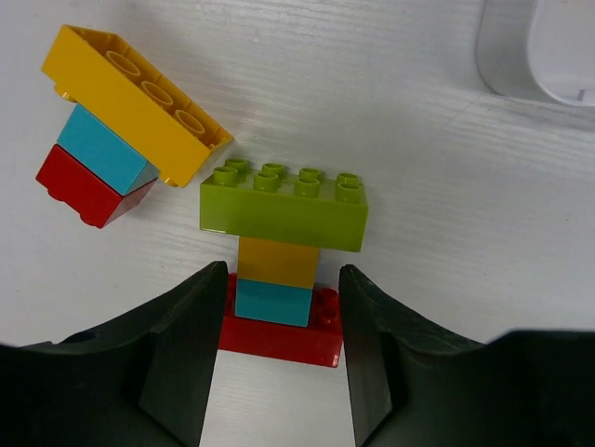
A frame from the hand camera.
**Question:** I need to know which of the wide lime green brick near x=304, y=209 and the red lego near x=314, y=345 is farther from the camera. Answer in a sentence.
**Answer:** In terms of distance to the camera, between the wide lime green brick near x=304, y=209 and the red lego near x=314, y=345 the larger belongs to the red lego.

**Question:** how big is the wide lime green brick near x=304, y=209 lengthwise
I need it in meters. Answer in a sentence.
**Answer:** The span of the wide lime green brick near x=304, y=209 along its longest direction is 0.062 m.

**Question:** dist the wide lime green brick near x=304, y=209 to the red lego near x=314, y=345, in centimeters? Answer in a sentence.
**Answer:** The distance of the wide lime green brick near x=304, y=209 from the red lego near x=314, y=345 is about 6.1 cm.

